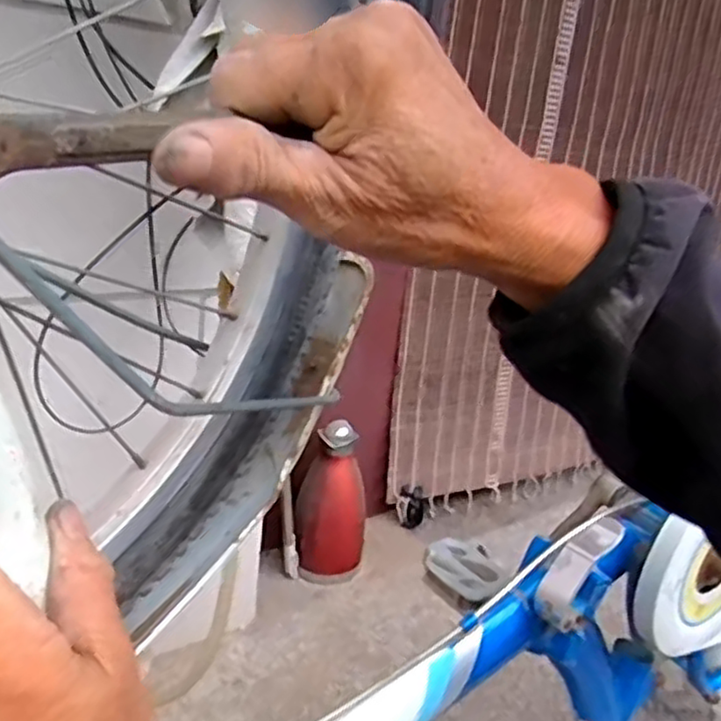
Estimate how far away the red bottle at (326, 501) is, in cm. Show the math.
Endpoints: (332, 420), (332, 582)
Actual span: about 30.4 cm
Span in the image = 582 - 420 = 162 px
Focal length: about 700 px
Distance = focal length * actual span / span in the image = 700 * 30.4 / 162 = 131.4 cm
